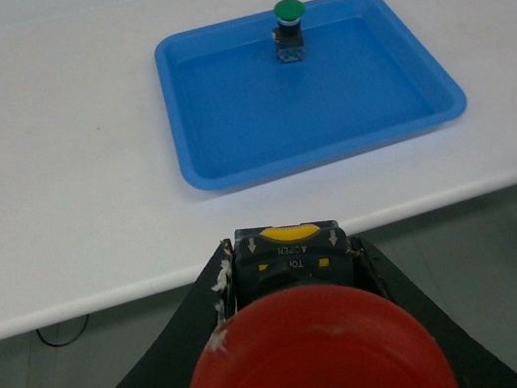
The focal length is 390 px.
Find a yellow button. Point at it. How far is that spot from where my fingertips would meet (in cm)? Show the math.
Where the fingertips would meet: at (293, 250), depth ≈ 10.0 cm
Yellow button: at (297, 232), depth ≈ 9.4 cm
Forward = object depth - fingertip depth = 9.4 - 10.0 = -0.6 cm
Right of the fingertips ≈ 0.0 cm
Down from the fingertips ≈ -0.6 cm
Straight-line distance = sqrt(forward^2 + right^2 + down^2) = sqrt((-0.6)^2 + 0.0^2 + (-0.6)^2) = 0.8 cm
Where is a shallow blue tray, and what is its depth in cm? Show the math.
Location: (256, 119)
Edges: (169, 119), (430, 54)
Size in pixels = sqrt((430 - 169)^2 + (119 - 54)^2) = 269 px
Physical size ≈ 32.5 cm
Distance = focal length * physical size / size in pixels = 390 * 32.5 / 269 = 47.1 cm
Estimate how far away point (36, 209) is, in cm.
43.6
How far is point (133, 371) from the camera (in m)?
0.06
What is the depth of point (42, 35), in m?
0.62
